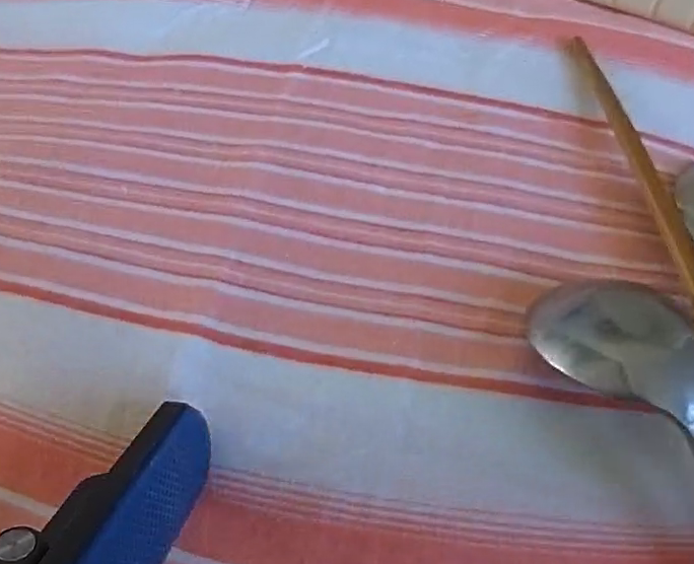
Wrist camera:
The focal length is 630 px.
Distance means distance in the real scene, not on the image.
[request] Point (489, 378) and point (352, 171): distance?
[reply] 0.060 metres
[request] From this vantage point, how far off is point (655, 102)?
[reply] 0.161 metres
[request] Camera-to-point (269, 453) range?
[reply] 0.116 metres
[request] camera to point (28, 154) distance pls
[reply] 0.155 metres
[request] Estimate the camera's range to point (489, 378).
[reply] 0.123 metres
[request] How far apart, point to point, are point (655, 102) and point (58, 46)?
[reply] 0.187 metres
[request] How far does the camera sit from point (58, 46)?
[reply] 0.178 metres
